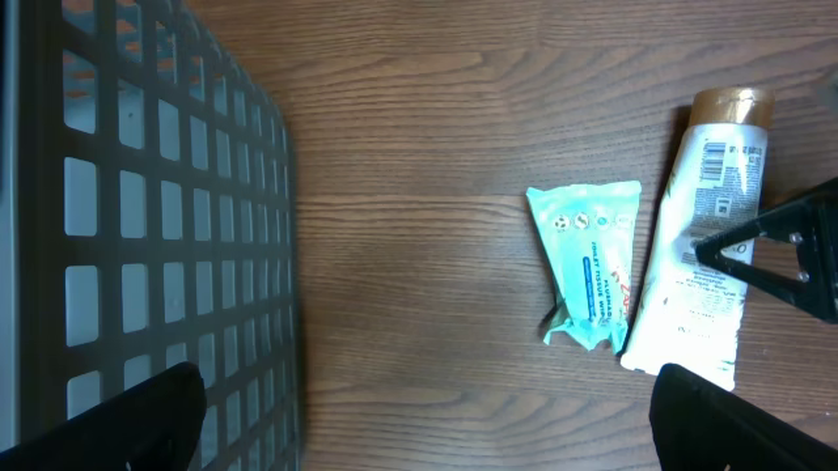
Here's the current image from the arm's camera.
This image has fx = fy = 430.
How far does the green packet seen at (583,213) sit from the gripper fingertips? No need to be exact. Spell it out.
Twenty-seven centimetres
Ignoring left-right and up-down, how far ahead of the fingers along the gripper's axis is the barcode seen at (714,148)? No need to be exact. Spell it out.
Twenty-two centimetres
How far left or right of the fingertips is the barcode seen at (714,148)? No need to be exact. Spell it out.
Right: twenty centimetres
